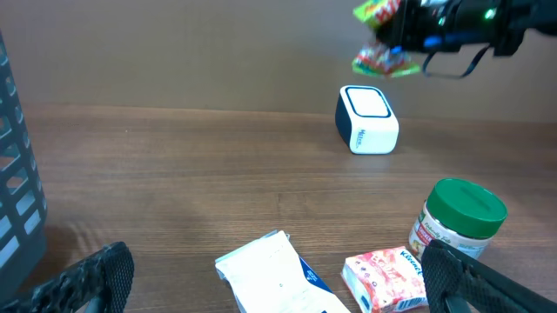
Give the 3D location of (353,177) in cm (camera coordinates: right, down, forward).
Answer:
(11.6, 3.2, 44.1)

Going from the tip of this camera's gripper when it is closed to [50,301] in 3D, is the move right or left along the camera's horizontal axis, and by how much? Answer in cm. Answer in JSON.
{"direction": "left", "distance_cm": 4.9}

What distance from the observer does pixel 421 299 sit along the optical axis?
0.821 ft

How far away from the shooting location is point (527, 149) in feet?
1.925

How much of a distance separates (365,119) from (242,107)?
0.874 ft

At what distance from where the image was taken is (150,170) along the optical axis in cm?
41.0

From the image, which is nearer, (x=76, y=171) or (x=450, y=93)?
(x=76, y=171)

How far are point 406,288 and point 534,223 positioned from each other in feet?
0.916

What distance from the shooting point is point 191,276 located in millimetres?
273

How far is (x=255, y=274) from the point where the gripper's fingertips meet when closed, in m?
0.171

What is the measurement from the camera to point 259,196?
1.257 feet

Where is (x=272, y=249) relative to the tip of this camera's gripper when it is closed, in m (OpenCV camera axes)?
(-0.005, 0.055, 0.177)

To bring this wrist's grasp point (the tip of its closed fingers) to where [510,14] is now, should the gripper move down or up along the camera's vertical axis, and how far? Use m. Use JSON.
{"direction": "up", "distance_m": 0.174}

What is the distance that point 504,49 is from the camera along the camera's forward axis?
0.304 m

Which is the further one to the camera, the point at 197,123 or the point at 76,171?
the point at 197,123

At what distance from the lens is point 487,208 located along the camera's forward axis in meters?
0.270

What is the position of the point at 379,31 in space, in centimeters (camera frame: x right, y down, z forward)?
(14.7, -18.3, 40.9)

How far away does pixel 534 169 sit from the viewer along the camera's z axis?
521 mm

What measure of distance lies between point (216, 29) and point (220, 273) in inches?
17.52

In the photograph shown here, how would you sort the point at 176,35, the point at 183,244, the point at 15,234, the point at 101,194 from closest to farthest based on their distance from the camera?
the point at 15,234, the point at 183,244, the point at 101,194, the point at 176,35

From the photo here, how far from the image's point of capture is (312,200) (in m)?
0.388

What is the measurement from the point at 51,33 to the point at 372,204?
618 millimetres

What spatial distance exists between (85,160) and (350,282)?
402 millimetres

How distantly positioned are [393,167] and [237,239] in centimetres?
29.9

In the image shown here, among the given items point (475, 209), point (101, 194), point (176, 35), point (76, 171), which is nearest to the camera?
point (475, 209)

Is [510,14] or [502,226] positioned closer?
[510,14]

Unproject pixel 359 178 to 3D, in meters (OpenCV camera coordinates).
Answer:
(0.124, 0.033, 0.441)
